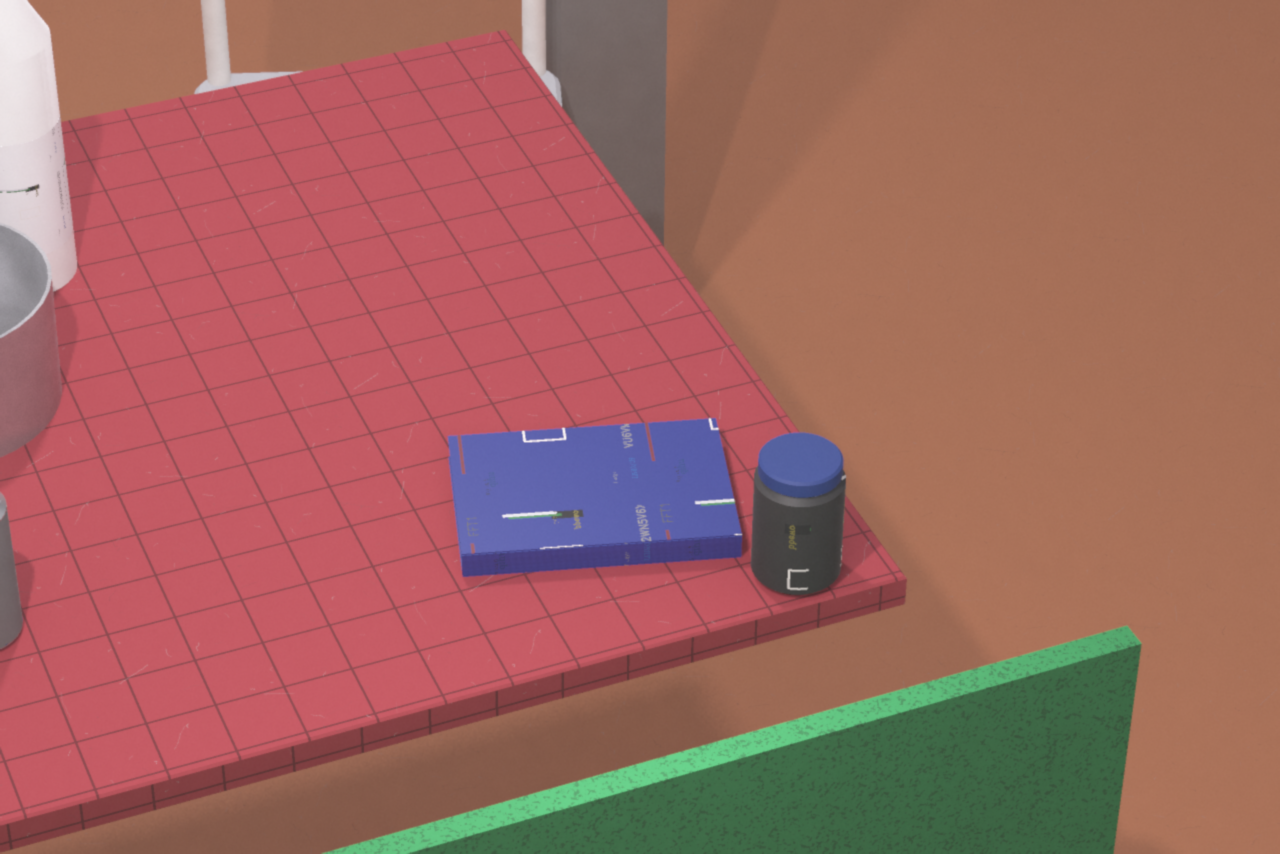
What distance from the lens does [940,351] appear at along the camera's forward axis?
14.371 feet

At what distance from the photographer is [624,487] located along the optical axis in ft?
8.62

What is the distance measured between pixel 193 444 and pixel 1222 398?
76.81 inches

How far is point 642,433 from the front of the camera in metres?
2.68

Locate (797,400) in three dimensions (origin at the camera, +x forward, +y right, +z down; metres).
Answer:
(4.295, 0.202, -0.034)

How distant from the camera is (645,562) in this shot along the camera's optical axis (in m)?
2.59

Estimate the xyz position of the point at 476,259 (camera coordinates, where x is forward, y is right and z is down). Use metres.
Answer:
(2.910, -0.142, -0.146)

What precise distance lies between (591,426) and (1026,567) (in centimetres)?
145.1

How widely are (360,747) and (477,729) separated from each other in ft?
4.44

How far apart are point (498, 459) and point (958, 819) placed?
557 millimetres

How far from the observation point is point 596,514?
260.1cm

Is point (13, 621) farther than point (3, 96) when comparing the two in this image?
No

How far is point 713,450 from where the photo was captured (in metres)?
2.67

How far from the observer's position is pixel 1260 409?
14.067 ft

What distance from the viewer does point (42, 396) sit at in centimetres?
269.9

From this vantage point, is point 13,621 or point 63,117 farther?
point 63,117

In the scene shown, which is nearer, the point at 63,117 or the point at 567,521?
the point at 567,521
